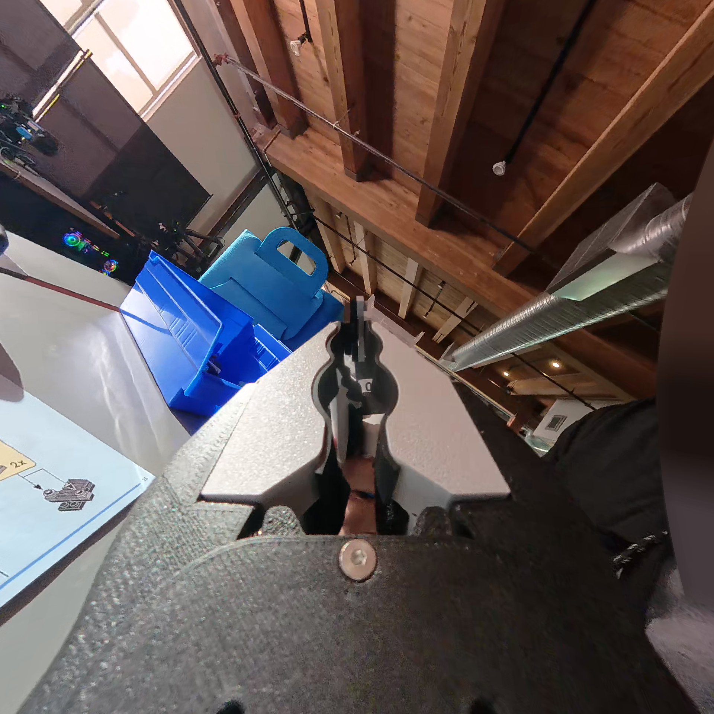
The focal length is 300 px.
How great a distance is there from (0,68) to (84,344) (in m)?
3.840

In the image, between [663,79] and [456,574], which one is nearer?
[456,574]

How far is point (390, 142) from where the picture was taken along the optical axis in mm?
3588

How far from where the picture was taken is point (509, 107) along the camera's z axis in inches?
95.55

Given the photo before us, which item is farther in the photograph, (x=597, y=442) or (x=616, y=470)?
(x=597, y=442)

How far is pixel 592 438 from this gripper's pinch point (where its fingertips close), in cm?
35.2

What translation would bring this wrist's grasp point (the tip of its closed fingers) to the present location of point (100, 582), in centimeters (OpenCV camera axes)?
(-4.4, 5.5, -10.1)

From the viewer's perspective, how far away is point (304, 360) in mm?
105

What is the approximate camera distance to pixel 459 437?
7.7 centimetres

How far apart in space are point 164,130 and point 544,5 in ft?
12.553

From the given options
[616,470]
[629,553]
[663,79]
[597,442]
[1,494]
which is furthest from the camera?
[663,79]

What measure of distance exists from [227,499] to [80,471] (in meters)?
0.174

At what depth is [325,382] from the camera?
3.95 inches

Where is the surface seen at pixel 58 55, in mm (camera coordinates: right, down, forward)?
(-2487, -2518, 2500)

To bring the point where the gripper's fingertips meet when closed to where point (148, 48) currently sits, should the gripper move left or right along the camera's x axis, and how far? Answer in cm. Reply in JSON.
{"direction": "left", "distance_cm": 213.4}

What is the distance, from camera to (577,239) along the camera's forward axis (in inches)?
118.67

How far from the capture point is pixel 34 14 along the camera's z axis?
7.457 feet

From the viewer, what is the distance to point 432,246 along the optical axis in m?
4.048

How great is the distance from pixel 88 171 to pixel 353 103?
2.822 meters

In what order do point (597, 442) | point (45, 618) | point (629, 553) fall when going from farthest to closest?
point (597, 442), point (629, 553), point (45, 618)

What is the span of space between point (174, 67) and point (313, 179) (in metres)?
1.830

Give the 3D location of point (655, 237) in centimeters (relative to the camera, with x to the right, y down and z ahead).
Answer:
(155.9, -62.3, 156.6)

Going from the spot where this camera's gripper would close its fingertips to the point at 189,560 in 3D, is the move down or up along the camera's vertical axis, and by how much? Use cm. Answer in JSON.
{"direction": "down", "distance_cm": 5.3}

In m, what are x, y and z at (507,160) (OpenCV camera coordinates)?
(1.343, -1.756, 2.681)

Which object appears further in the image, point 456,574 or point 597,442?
point 597,442

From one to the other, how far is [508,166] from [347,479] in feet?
11.732

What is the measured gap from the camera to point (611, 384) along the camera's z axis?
370.7 cm
